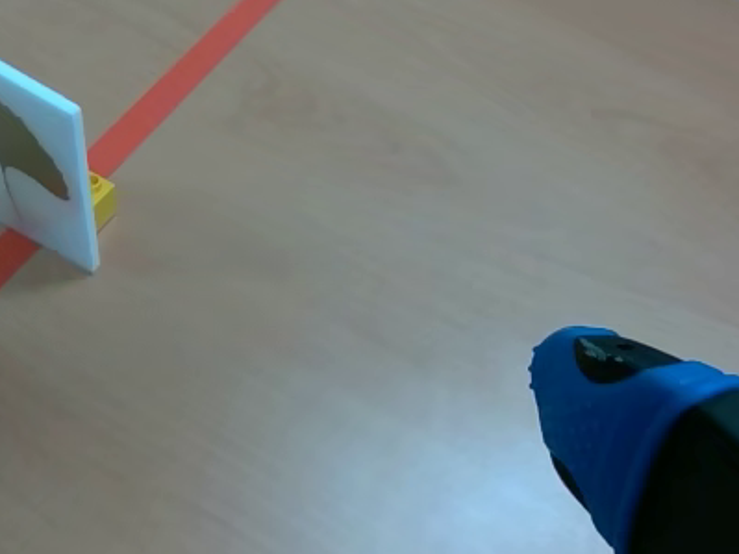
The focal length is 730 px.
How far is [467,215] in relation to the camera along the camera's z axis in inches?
15.82

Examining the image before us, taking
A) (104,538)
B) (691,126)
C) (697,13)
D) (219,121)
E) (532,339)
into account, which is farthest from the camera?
(697,13)

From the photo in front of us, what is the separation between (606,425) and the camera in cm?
9.4

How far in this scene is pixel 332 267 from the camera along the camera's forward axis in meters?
0.37

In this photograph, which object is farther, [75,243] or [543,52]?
[543,52]

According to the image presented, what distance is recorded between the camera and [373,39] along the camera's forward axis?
0.47 m

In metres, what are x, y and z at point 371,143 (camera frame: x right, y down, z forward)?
(0.000, -0.075, 0.420)

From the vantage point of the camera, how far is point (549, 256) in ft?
1.30

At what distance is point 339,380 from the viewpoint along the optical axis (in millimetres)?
331

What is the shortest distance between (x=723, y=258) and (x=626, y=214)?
5.7 cm

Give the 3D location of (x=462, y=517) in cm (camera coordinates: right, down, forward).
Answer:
(3.9, 10.2, 30.5)

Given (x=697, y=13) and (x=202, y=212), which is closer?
(x=202, y=212)

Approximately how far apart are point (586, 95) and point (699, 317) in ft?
0.54

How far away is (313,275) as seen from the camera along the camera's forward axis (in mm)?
362

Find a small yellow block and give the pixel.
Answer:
[102,193]

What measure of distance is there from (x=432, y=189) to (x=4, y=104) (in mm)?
222

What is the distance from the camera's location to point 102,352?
31.7 centimetres

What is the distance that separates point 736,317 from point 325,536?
0.25 meters
